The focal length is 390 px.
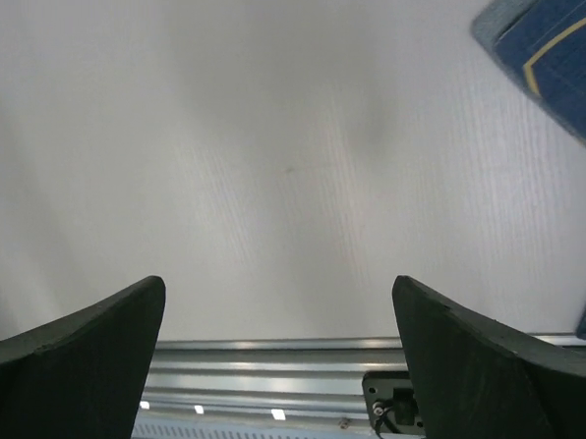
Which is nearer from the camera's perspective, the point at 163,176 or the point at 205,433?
the point at 163,176

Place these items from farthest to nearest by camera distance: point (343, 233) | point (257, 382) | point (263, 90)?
point (257, 382)
point (343, 233)
point (263, 90)

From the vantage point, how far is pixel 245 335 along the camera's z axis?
1.335 feet

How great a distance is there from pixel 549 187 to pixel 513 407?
0.845ft

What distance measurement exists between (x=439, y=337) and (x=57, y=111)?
414mm

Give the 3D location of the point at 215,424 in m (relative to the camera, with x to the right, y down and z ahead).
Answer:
(-0.096, 0.256, 0.470)

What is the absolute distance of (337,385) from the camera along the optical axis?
39.6cm

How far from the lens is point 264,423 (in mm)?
444

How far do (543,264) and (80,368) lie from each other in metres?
0.32

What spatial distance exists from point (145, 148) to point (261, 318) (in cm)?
20.3

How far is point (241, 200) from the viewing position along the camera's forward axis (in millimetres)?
353

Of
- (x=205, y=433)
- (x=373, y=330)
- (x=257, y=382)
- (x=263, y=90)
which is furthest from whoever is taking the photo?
(x=205, y=433)

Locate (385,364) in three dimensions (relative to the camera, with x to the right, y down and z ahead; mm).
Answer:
(90, 141, 370)

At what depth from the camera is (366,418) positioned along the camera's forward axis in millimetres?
399

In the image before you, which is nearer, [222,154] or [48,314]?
[222,154]

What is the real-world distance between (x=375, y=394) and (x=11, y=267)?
18.53 inches

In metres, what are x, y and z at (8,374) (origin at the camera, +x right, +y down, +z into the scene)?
(-0.048, 0.026, 0.063)

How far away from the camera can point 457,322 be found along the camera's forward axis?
9.6 centimetres

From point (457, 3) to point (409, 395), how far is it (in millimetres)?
332

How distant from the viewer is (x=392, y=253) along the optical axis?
1.075ft

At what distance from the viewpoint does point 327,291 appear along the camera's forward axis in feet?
1.18

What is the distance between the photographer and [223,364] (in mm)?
434
